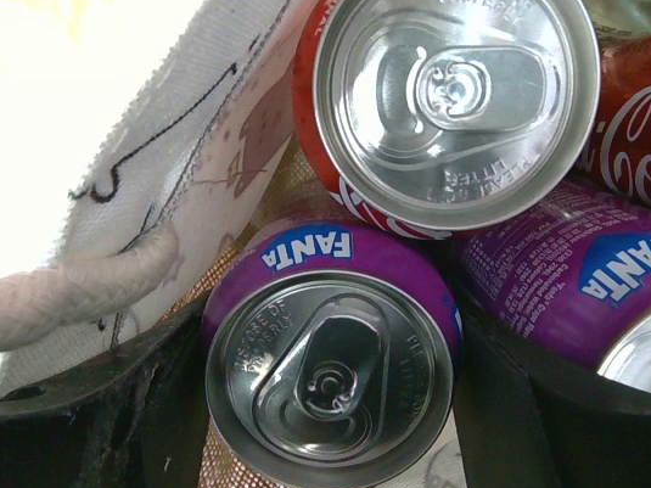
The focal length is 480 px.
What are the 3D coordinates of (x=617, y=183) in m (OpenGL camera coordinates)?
(0.083, 0.017, -0.131)

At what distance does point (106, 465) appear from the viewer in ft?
0.240

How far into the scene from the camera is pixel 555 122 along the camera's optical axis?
86 millimetres

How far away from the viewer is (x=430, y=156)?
9.0 centimetres

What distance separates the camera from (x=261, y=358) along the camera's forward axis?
0.334 ft

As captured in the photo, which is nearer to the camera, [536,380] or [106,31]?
[536,380]

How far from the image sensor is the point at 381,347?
100mm

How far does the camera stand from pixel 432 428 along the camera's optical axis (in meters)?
0.104

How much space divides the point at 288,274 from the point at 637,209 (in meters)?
0.083

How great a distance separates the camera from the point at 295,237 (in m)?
0.106

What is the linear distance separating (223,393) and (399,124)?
0.067 meters

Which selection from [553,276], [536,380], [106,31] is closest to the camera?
[536,380]

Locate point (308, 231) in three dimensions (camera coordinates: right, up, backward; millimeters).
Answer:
(-4, 3, -106)

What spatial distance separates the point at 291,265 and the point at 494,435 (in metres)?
0.052

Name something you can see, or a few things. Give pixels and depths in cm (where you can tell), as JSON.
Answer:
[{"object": "upright purple Fanta can", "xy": [331, 369], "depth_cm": 10.0}, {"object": "canvas bag", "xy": [192, 121]}]

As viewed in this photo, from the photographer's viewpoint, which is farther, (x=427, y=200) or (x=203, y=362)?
(x=203, y=362)

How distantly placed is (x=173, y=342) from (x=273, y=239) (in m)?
0.031

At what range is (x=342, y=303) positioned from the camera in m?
0.099
